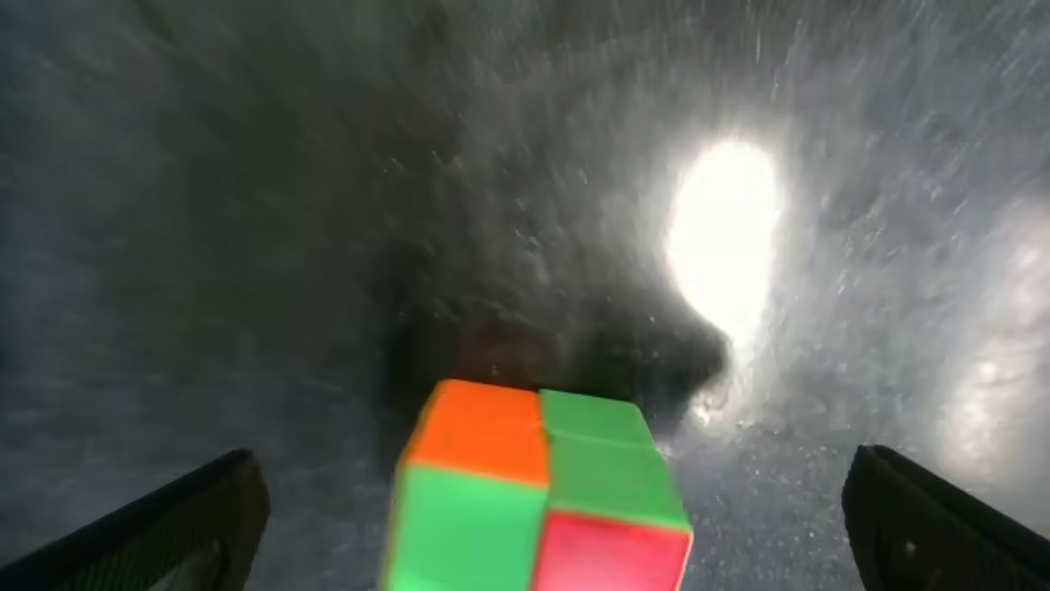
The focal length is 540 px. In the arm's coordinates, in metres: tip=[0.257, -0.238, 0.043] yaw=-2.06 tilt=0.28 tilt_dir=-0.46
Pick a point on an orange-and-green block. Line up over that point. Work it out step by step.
Orange-and-green block: at (537, 501)
Where the gripper would land: (524, 465)
Error right in the image: about 0.002 m
Error up in the image: about -0.002 m
Image right, in the arm's axes = (cos(yaw), sin(yaw)) = (cos(-2.06), sin(-2.06)) = (-0.470, -0.883)
Image up, in the arm's axes = (-sin(yaw), cos(yaw)) = (0.883, -0.470)
Move = error right * image right + error up * image up = 0.002 * (-0.470, -0.883) + (-0.002) * (0.883, -0.470) = (-0.003, -0.001) m
Goal = tip + move = (0.257, -0.238) + (-0.003, -0.001) = (0.254, -0.239) m
Distance to move = sqrt((-0.003)^2 + (-0.001)^2) = 0.003 m
Lined up before moving (within 0.02 m)? 0.003 < 0.02, so yes
